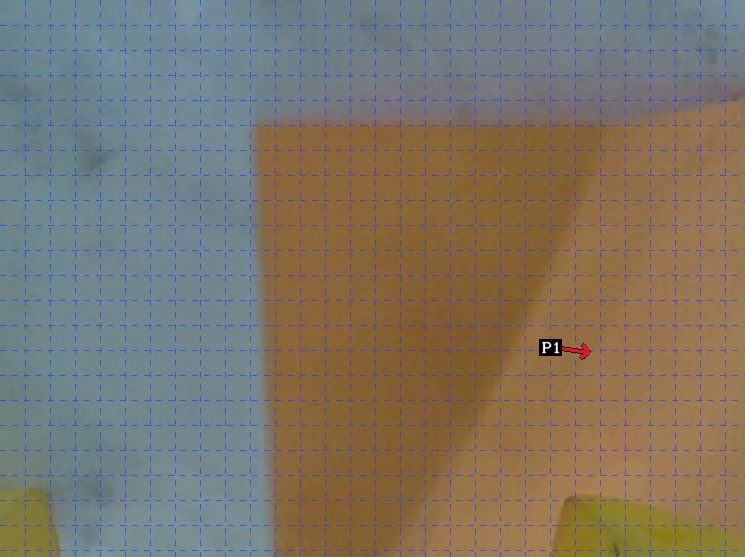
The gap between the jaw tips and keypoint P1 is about 6cm.
